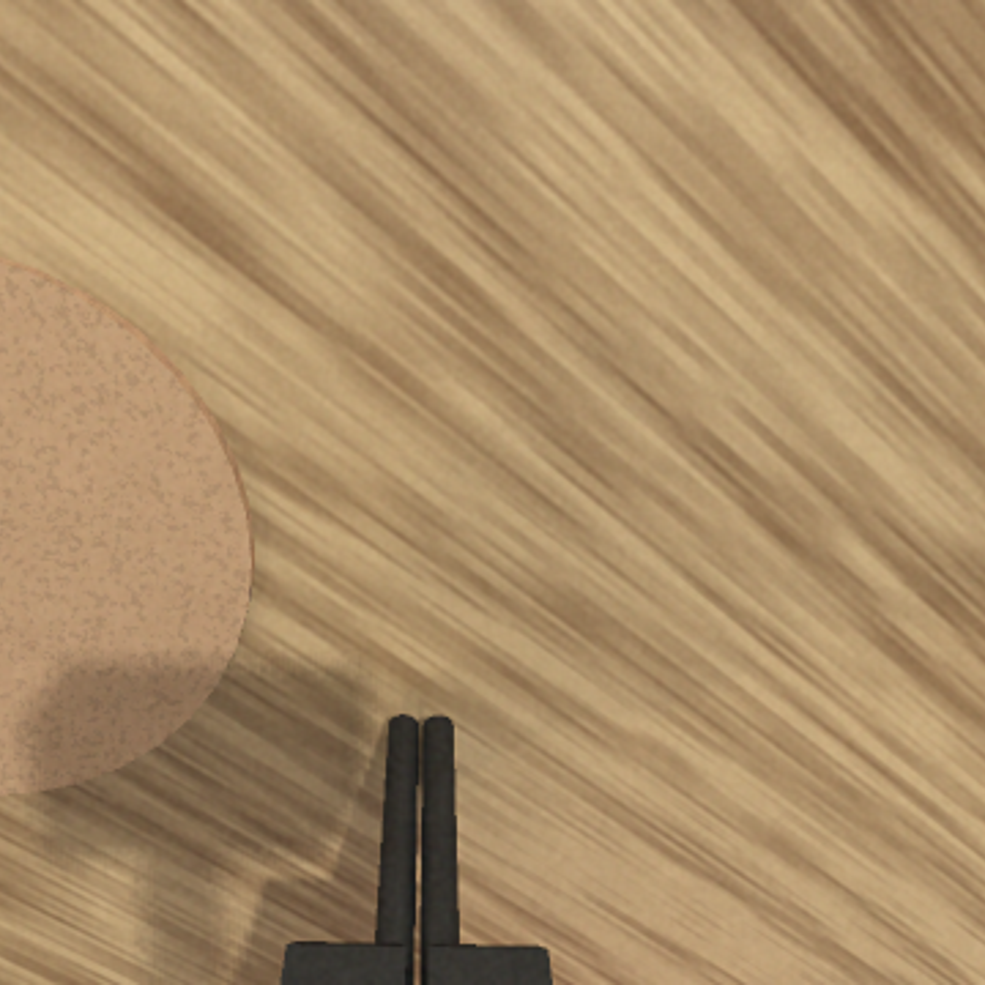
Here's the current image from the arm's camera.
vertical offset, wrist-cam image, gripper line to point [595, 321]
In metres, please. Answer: 0.074 m up.
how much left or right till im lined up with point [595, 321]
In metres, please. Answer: 0.026 m to the right.
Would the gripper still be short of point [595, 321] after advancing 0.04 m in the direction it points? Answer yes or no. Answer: No.
